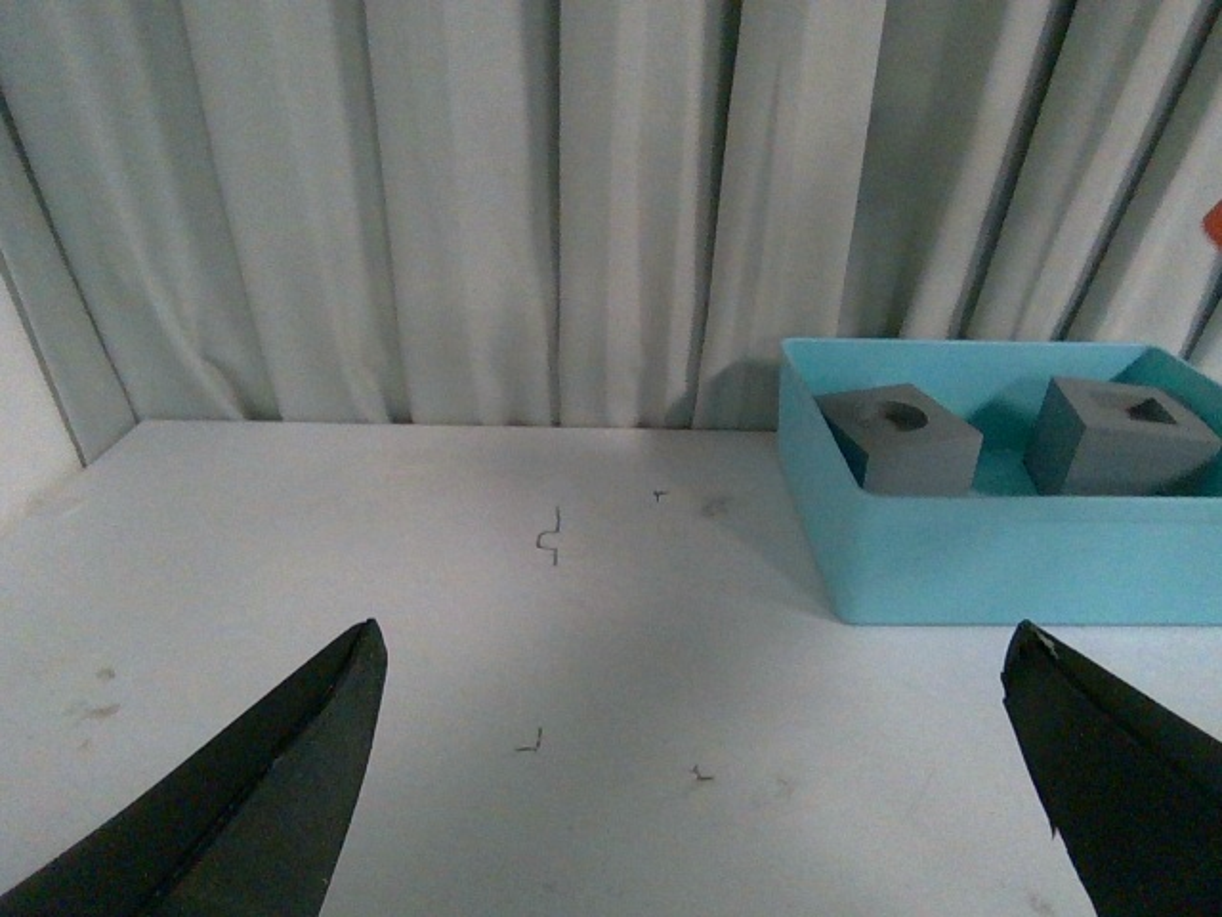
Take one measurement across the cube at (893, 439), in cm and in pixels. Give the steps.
True span ≈ 9.6 cm
Endpoints: (837, 439), (982, 439)
Span in pixels = 982 − 837 = 145 px
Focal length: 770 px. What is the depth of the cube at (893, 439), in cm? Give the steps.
Distance = focal length × true span / span in pixels = 770 × 9.6 / 145 = 51.0 cm
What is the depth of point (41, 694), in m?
0.427
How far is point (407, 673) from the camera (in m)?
0.445
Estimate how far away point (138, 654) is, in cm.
45.4
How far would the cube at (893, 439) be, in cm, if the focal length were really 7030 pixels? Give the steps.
Distance = focal length × true span / span in pixels = 7030 × 9.6 / 145 = 465.4 cm
